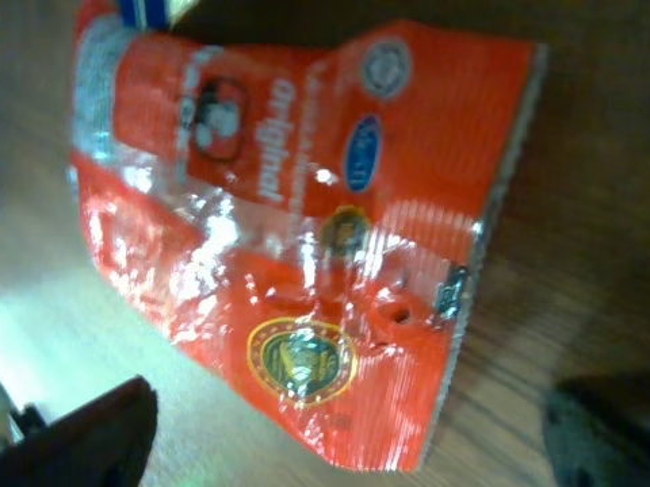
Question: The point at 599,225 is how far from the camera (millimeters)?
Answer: The camera is separated from the point at 599,225 by 80 mm.

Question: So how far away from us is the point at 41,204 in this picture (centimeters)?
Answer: The distance from the camera to the point at 41,204 is 29.2 cm.

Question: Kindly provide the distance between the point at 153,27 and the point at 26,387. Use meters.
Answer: The straight-line distance between the point at 153,27 and the point at 26,387 is 0.481 m.

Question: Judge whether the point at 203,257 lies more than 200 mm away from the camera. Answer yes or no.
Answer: no

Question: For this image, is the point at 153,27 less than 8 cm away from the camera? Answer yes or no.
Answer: no

